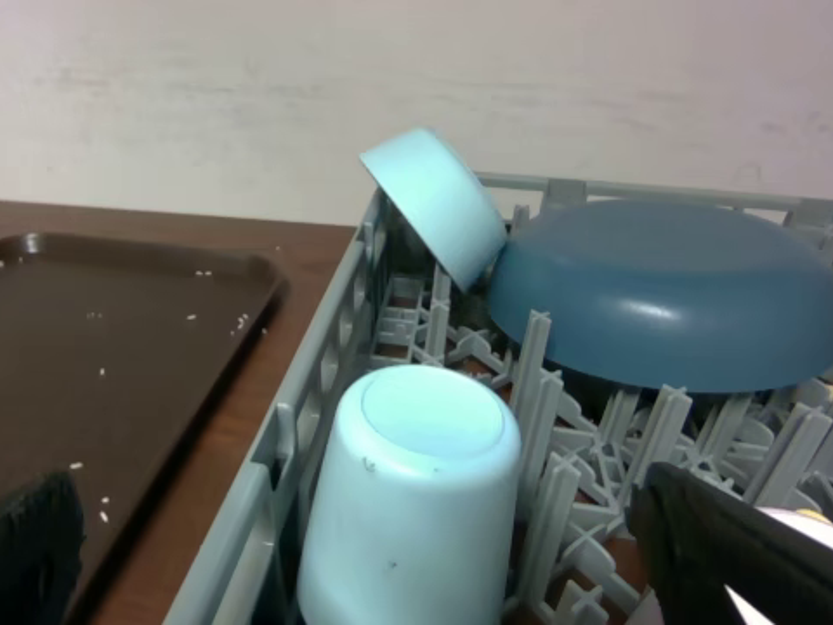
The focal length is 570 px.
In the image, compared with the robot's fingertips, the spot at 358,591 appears lower.
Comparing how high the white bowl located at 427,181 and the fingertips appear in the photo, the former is higher.
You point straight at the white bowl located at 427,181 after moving 5 centimetres right and 0 centimetres up.
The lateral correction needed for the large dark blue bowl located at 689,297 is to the right.
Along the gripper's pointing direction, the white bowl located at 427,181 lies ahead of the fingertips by 26 centimetres.
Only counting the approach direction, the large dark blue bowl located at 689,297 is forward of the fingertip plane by 19 centimetres.
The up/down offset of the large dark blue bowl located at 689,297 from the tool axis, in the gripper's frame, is 4 centimetres down.
